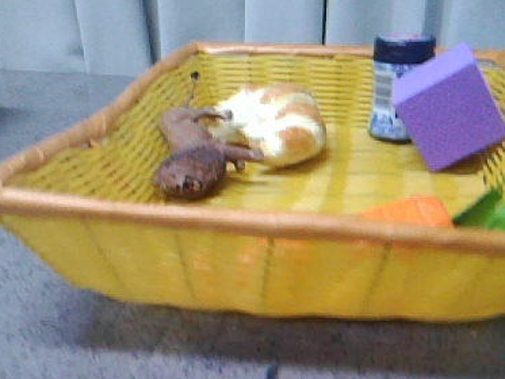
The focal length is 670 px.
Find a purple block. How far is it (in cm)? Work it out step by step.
Location: (447, 108)
Opposite edges: (425, 64), (471, 154)
Size in pixels = sqrt((471 - 425)^2 + (154 - 64)^2) = 101 px
True size ≈ 7.5 cm
Depth = focal length * true size / size in pixels = 670 * 7.5 / 101 = 49.8 cm
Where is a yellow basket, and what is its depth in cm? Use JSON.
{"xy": [282, 245], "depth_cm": 26.4}
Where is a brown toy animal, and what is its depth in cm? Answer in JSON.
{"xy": [191, 171], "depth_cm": 43.0}
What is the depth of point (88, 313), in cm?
34.4
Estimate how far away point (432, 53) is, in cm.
51.8
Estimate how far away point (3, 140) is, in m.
0.59
